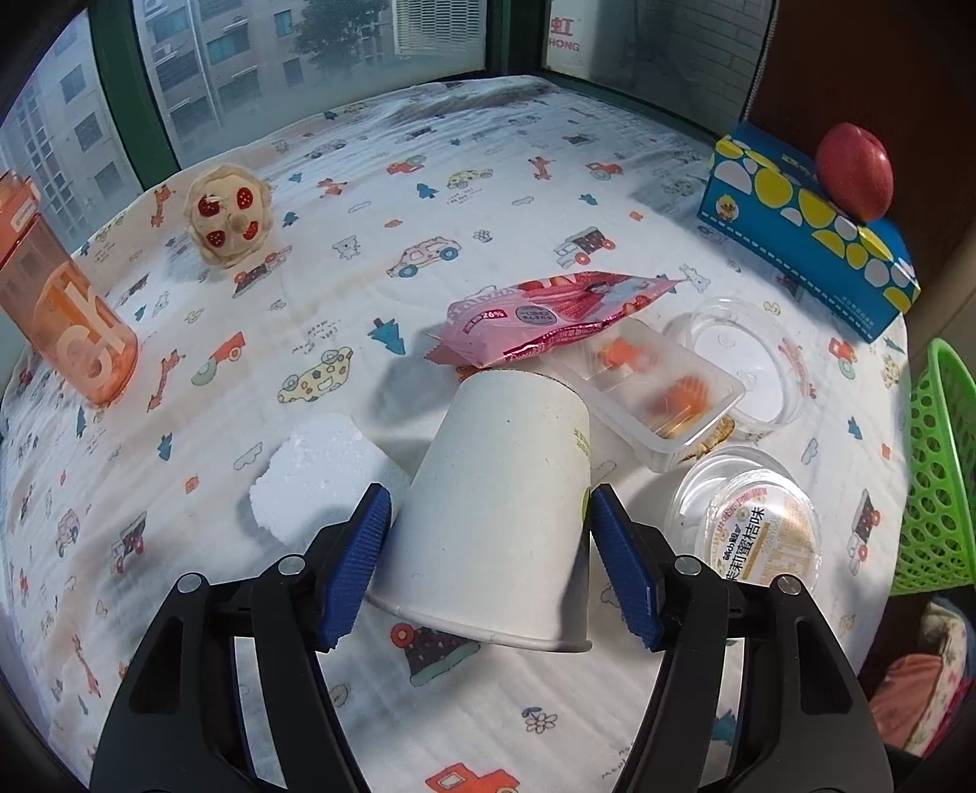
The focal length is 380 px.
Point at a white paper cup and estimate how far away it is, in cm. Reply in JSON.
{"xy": [501, 519], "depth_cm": 9.4}
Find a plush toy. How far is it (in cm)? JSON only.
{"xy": [226, 214], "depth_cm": 20.7}
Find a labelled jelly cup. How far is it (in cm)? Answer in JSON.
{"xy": [751, 525], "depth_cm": 11.4}
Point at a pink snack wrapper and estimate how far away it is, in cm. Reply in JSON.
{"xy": [549, 318], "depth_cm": 17.5}
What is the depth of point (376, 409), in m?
0.188
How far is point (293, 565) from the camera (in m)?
0.072
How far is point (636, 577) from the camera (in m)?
0.075
